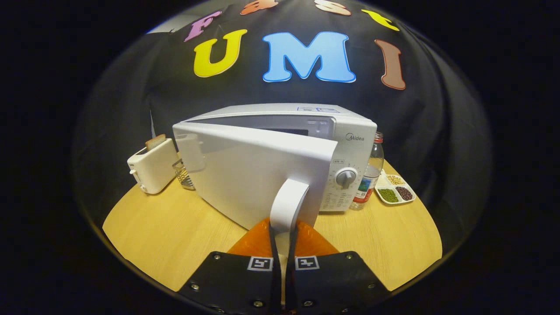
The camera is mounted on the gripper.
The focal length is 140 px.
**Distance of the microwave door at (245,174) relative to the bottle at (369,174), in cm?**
23.3 cm

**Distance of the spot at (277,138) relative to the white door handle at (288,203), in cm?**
6.2 cm

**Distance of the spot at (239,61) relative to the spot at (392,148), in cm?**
79.7 cm

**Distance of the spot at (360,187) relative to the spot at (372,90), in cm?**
44.0 cm

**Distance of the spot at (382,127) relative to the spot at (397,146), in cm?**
13.9 cm

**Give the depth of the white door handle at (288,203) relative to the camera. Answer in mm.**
110 mm

